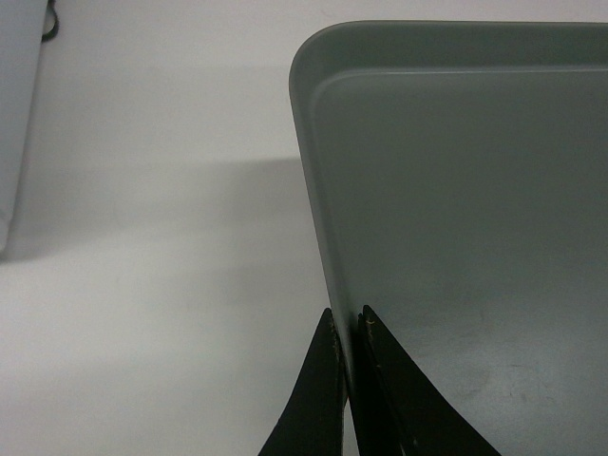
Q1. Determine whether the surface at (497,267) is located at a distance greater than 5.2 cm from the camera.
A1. Yep

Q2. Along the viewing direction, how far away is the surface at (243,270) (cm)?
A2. Roughly 18.6 cm from the viewpoint.

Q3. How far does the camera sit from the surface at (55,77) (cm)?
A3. It's roughly 23.2 cm from the lens.

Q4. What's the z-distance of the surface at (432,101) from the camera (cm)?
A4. About 15.1 cm.

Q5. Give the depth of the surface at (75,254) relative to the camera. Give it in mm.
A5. Somewhere near 180 mm.

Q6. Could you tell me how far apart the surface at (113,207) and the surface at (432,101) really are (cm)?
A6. approx 16.0 cm

